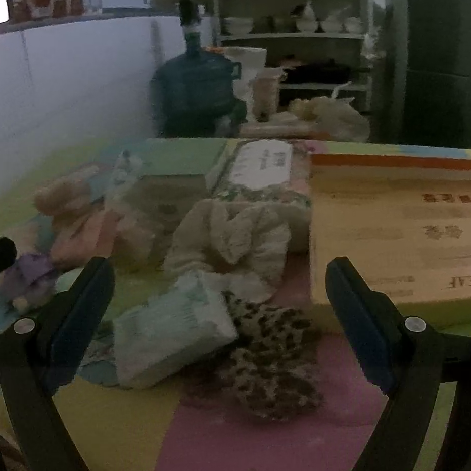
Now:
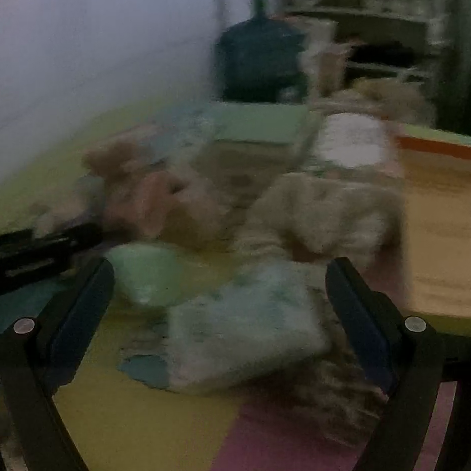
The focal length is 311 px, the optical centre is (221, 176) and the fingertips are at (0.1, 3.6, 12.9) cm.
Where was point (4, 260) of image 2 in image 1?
out of view
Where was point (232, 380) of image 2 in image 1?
[165, 370]
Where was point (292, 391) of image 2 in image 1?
[216, 376]
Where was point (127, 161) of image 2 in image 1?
[71, 200]
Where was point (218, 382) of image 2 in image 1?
[155, 374]
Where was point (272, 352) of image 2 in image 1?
[189, 343]
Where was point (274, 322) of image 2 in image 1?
[188, 318]
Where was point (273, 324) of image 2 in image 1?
[187, 320]
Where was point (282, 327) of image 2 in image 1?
[194, 322]
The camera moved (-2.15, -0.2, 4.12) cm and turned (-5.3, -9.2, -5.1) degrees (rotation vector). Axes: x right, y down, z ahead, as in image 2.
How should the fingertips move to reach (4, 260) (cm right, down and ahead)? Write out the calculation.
Match in image 1: out of view, so can't triangulate
Depth ≈ 13.7 cm
Right of the camera ≈ -12.1 cm
Down from the camera ≈ 4.7 cm
Offset = (right, down, depth) - fingertips = (-12.1, 4.7, 13.7) - (0.1, 3.6, 12.9) = (-12.2, 1.1, 0.8) cm
Would closing now pinch that exact spot? no
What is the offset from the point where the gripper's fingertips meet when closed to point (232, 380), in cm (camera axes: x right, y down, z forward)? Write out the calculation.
Match in image 1: (165, 370)
Lens distortion: significant, but it mostly cancels in the depth
Without the rotation = (165, 370) rotated by (5.3, 9.2, 5.1) degrees = (202, 326)
Parallax in y = 326 - 380 = -54 px
Pixels from centre = 326 - 176 = 150 px
Depth = (focal length × move down - pixels from centre × move ahead) / parallax = (311 × (-0.2) - 150 × 4.12) / (-54) = (-62.2 - 618) / (-54) = -680.2 / (-54) = 12.6 cm
Right of the camera ≈ 0.6 cm
Down from the camera ≈ 9.8 cm
Offset = (right, down, depth) - fingertips = (0.6, 9.8, 12.6) - (0.1, 3.6, 12.9) = (0.5, 6.2, -0.3) cm
Would closing now pinch that exact spot? no
